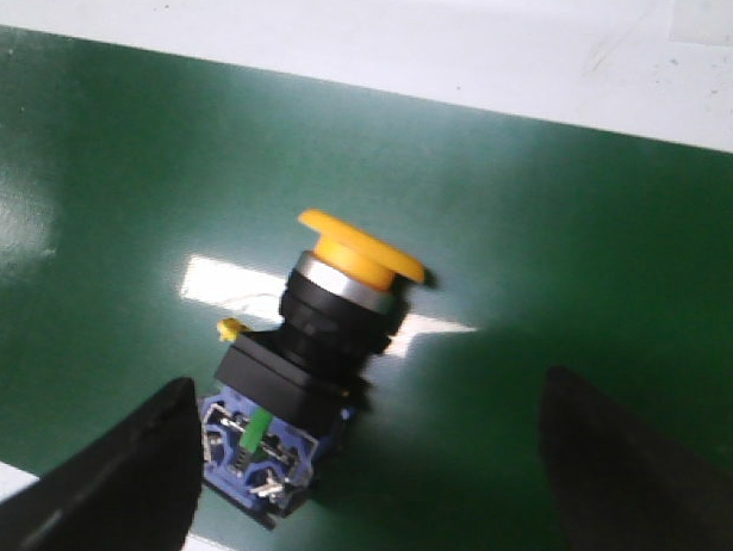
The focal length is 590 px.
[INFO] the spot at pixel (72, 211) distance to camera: 20.4 cm
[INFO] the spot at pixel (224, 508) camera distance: 18.1 cm
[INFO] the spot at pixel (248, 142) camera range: 19.5 cm
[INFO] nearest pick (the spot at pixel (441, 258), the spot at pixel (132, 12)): the spot at pixel (441, 258)
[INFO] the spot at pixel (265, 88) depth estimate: 19.7 cm
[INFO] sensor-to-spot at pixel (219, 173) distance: 19.6 cm
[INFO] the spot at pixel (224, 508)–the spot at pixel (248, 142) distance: 11.6 cm
